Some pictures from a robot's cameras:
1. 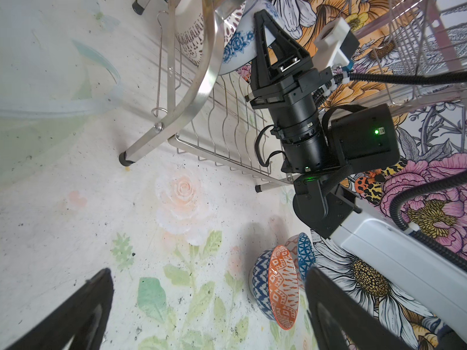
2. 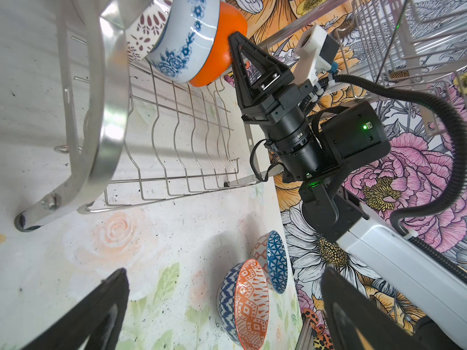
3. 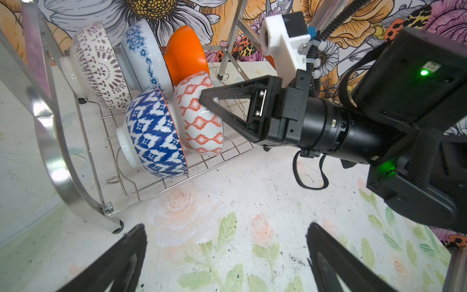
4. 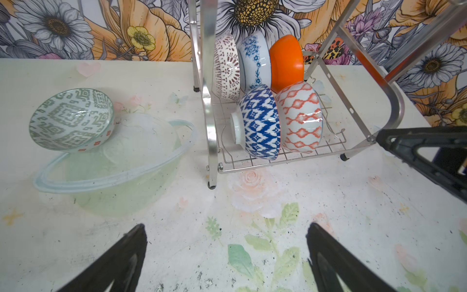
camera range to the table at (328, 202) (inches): 12.8
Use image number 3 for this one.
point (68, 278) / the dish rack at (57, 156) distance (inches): 6.5
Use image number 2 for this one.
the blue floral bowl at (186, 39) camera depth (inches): 7.4
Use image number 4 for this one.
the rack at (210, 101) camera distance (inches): 8.0
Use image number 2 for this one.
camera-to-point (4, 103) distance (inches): 6.0
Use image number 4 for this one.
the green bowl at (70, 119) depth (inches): 12.2
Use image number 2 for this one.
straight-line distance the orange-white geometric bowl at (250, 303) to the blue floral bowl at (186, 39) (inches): 15.3
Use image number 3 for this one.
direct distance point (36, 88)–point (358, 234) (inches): 20.8
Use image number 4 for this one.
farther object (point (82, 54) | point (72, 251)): point (82, 54)
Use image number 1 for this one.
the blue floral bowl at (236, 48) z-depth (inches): 9.8
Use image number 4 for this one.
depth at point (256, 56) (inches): 10.8
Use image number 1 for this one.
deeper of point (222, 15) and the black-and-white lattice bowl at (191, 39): black-and-white lattice bowl at (191, 39)
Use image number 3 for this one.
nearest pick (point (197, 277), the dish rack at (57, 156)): dish rack at (57, 156)
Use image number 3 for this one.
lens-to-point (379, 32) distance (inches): 19.2
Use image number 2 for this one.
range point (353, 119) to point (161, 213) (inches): 10.6
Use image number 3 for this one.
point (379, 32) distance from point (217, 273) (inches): 28.3
